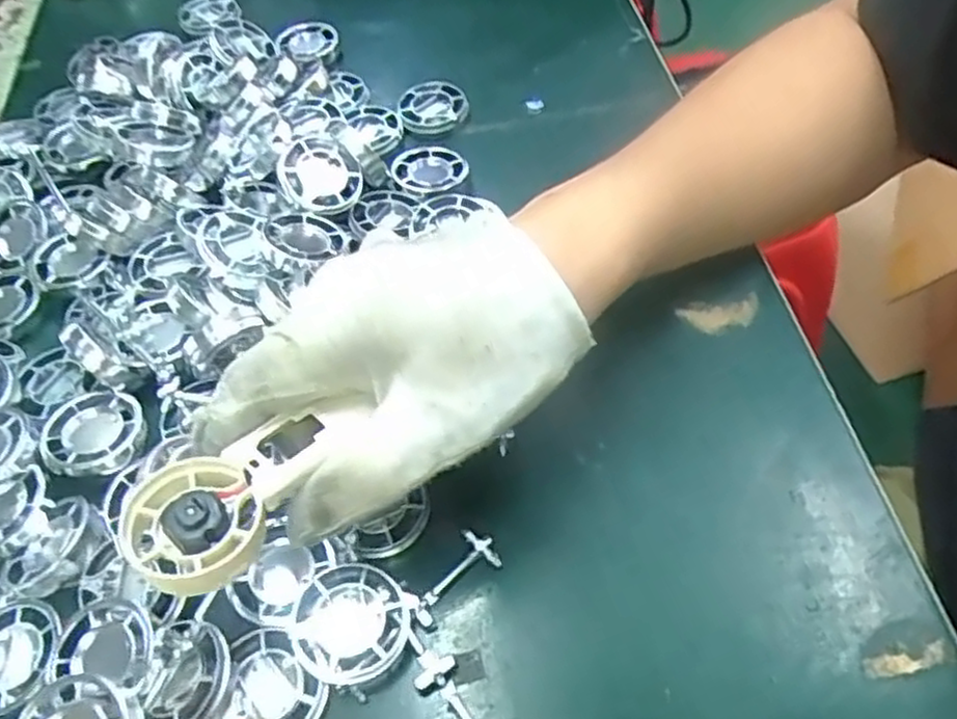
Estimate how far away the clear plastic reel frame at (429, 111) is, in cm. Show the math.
Edge pixels: (397, 108), (469, 108)
Actual span ~ 4.0 cm
Span in pixels = 469 - 397 = 72 px
Focal length ~ 780 px
Distance = focal length * actual span / span in pixels = 780 * 4.0 / 72 = 43.3 cm
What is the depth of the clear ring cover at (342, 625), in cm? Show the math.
Edge pixels: (350, 563), (350, 687)
Actual span ~ 4.2 cm
Span in pixels = 687 - 563 = 124 px
Distance = focal length * actual span / span in pixels = 780 * 4.2 / 124 = 26.4 cm
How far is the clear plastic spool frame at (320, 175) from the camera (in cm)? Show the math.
Edge pixels: (276, 175), (363, 175)
Actual span ~ 4.2 cm
Span in pixels = 363 - 276 = 87 px
Distance = focal length * actual span / span in pixels = 780 * 4.2 / 87 = 37.7 cm
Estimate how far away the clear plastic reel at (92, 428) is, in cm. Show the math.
Edge pixels: (40, 433), (146, 433)
Actual span ~ 4.2 cm
Span in pixels = 146 - 40 = 106 px
Distance = focal length * actual span / span in pixels = 780 * 4.2 / 106 = 30.9 cm
